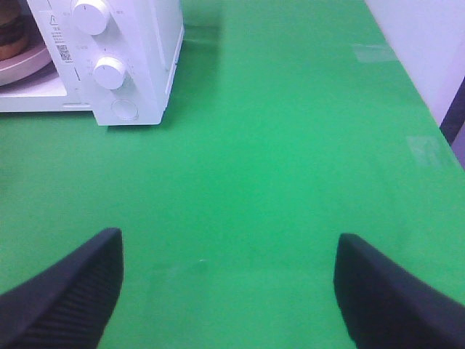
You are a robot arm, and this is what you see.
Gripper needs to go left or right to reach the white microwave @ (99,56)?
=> Left
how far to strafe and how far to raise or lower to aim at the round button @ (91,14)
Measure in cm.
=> Left by 14.4 cm and up by 7.9 cm
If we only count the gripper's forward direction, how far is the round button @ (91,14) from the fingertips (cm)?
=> Around 32.3 cm
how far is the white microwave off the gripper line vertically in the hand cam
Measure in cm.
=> Up by 3.3 cm
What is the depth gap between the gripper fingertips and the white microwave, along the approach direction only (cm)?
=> Around 35.9 cm
